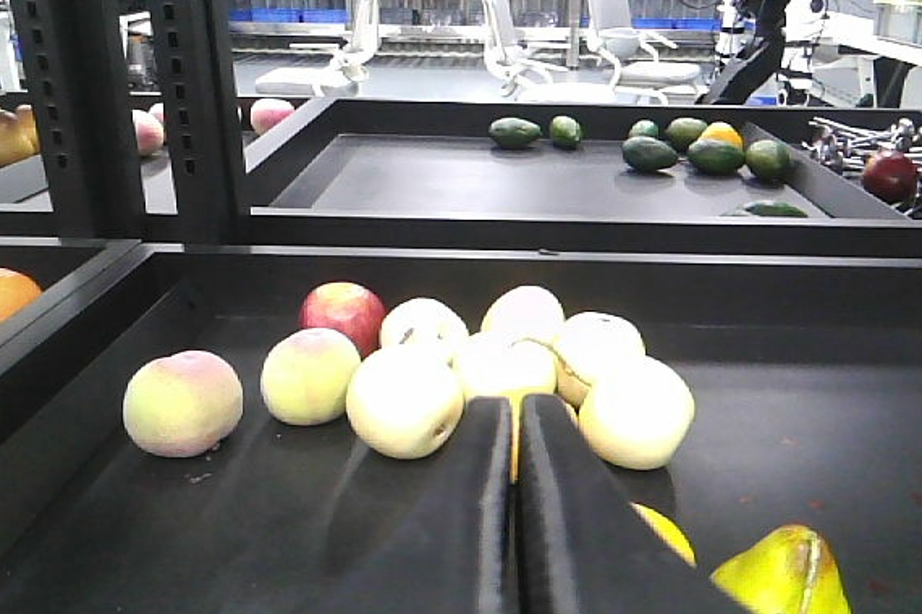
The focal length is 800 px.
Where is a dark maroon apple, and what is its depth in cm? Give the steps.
Position in the image: (888, 176)
Edge pixels: (869, 162), (916, 189)
Size in the image = sqrt((916 - 869)**2 + (189 - 162)**2) = 54 px
Physical size ~ 7.7 cm
Distance = focal length * physical size / size in the image = 800 * 7.7 / 54 = 114.1 cm
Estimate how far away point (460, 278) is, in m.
0.811
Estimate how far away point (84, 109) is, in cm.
82.0
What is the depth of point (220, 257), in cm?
80.9
